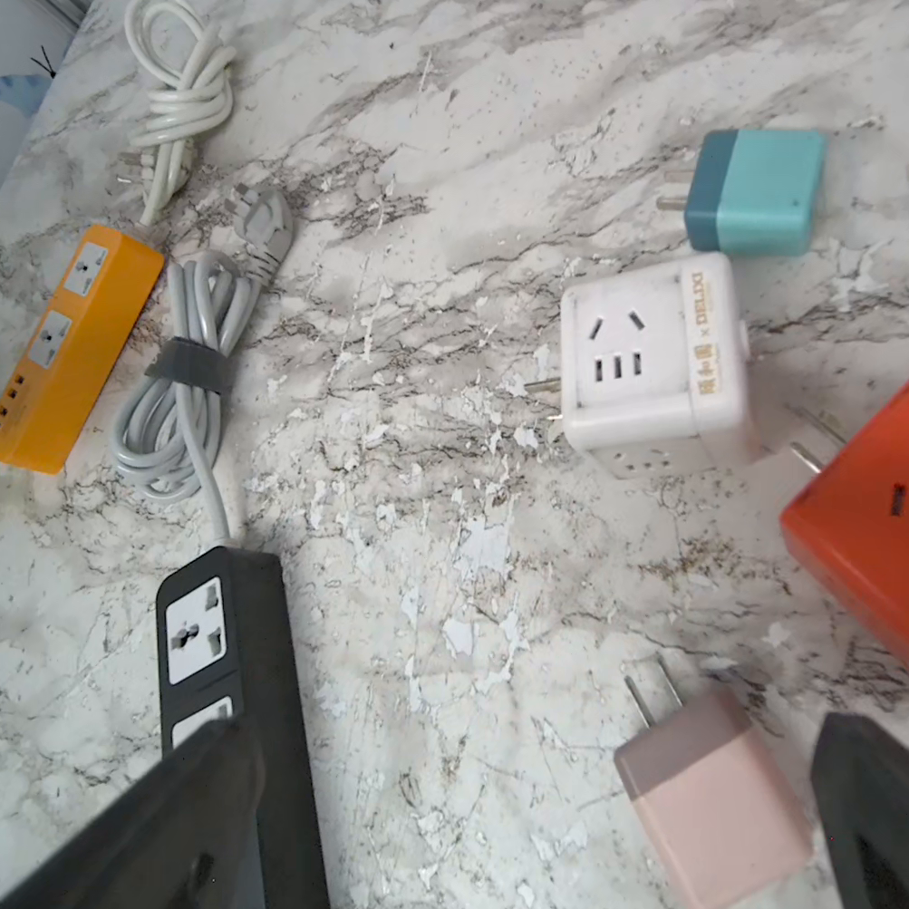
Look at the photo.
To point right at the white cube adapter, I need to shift 4.2 cm right and 2.1 cm up.
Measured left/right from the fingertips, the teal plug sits 8.4 cm right.
